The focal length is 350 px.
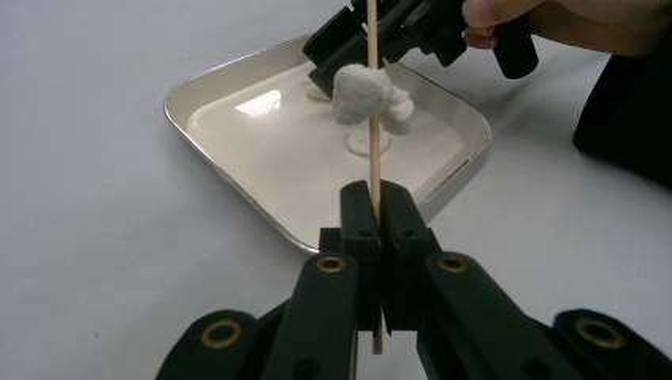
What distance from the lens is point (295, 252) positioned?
160mm

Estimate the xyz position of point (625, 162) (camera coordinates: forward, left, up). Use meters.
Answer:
(0.225, -0.190, 0.018)

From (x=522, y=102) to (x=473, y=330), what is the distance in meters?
0.263

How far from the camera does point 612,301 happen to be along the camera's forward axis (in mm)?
162

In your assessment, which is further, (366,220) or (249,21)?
(249,21)

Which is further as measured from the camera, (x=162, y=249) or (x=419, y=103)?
(x=419, y=103)

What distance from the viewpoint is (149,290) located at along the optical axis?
0.463ft

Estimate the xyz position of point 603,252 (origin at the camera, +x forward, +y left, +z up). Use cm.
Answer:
(18.0, -14.1, -3.3)

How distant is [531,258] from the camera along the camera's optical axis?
0.567 ft

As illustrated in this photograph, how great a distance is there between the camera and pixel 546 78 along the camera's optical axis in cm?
29.3

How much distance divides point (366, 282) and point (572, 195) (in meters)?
0.188

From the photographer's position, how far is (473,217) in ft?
0.610

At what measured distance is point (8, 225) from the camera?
5.98 inches

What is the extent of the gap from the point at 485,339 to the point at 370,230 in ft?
0.113

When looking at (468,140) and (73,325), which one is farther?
(468,140)

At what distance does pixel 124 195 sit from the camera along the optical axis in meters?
0.169

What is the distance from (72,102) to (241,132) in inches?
4.16
